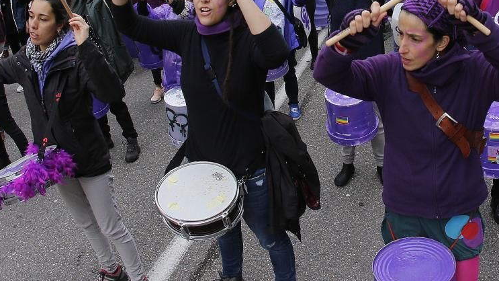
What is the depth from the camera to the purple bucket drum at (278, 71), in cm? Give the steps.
Edge pixels: (266, 79), (288, 66)
Actual size parallel to the image plane ≈ 24.6 cm
Size in the image = √((288 - 266)² + (79 - 66)²) = 26 px
Focal length ≈ 640 px
Distance = focal length × actual size / size in the image = 640 × 24.6 / 26 = 605.5 cm
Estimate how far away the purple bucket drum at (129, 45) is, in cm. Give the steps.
Edge pixels: (124, 35), (134, 58)
Actual size parallel to the image plane ≈ 31.2 cm
Size in the image = √((134 - 124)² + (58 - 35)²) = 25 px
Distance = focal length × actual size / size in the image = 640 × 31.2 / 25 = 798.7 cm
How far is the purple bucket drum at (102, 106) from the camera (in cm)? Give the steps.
Edge pixels: (96, 98), (96, 118)
Actual size parallel to the image plane ≈ 17.9 cm
Size in the image = 118 - 98 = 20 px
Distance = focal length × actual size / size in the image = 640 × 17.9 / 20 = 572.8 cm
